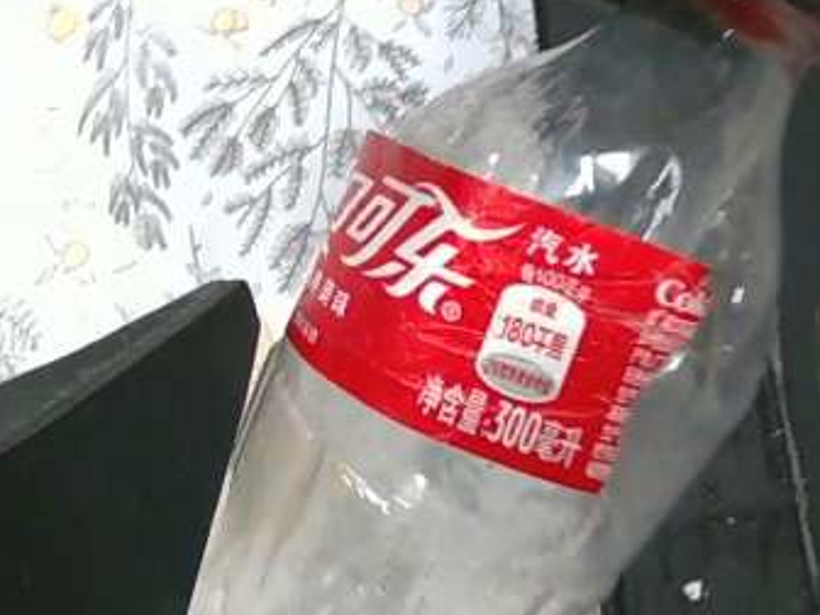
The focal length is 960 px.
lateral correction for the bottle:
1 mm to the right
